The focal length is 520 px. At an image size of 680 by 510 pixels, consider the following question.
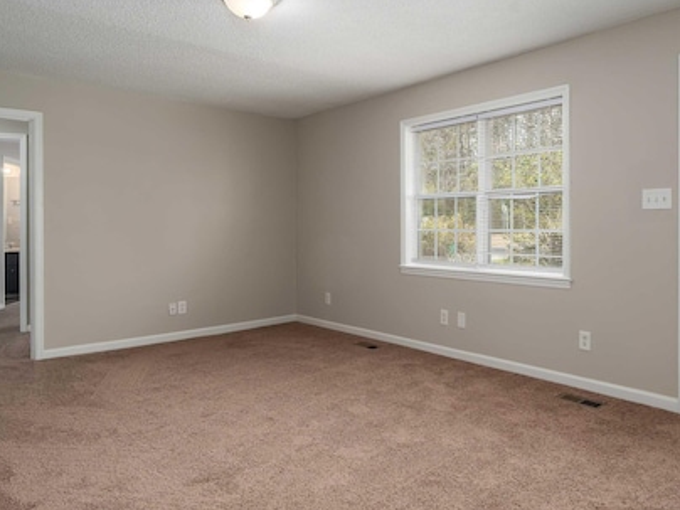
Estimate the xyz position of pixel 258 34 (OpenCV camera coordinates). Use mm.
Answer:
(-545, -1526, 3649)

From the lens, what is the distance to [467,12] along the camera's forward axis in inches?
122

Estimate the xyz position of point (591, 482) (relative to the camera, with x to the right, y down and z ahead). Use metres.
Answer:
(1.12, 1.01, 2.24)

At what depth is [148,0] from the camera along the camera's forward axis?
10.4 ft

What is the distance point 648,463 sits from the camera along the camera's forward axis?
237cm

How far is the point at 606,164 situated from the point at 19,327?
21.3ft

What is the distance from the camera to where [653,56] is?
2989 mm

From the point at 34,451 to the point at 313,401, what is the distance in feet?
4.90

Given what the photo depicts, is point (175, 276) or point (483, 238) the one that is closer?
point (483, 238)

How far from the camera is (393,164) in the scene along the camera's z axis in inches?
199

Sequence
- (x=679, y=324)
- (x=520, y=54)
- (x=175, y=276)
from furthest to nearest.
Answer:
(x=175, y=276) > (x=520, y=54) > (x=679, y=324)

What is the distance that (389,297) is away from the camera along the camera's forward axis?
5.16m

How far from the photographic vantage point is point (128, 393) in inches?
154

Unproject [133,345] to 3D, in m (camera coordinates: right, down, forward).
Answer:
(-1.94, 0.86, 5.41)

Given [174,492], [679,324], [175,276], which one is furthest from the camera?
[175,276]

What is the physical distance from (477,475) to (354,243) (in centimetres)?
343

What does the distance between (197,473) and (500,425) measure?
162 centimetres

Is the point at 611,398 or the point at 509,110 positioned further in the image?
the point at 509,110

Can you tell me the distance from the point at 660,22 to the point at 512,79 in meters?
1.13

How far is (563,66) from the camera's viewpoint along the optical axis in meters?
3.52

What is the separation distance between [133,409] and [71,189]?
246 cm

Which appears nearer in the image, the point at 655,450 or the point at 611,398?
the point at 655,450

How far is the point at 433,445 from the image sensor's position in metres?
2.75
